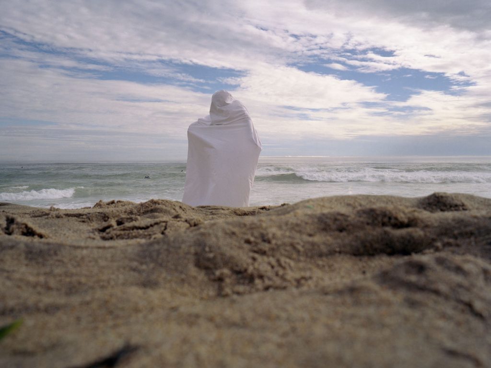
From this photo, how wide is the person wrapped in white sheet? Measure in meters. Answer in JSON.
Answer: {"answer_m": 0.61}
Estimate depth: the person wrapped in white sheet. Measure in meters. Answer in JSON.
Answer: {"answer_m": 4.08}
